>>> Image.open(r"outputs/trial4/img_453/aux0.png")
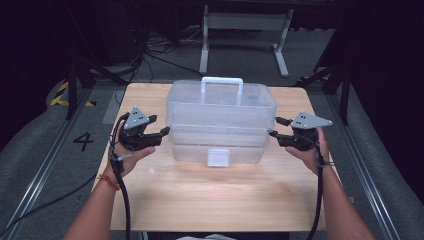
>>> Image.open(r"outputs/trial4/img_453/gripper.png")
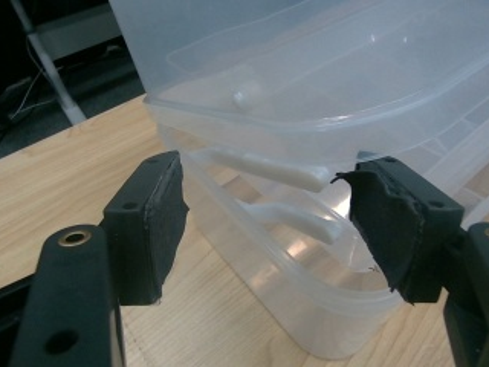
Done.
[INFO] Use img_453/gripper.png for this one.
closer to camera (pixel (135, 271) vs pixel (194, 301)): pixel (135, 271)
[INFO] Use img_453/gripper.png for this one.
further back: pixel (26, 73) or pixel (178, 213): pixel (26, 73)
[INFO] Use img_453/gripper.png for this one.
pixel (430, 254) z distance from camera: 7.7 cm
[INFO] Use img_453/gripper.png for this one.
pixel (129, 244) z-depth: 7.8 cm
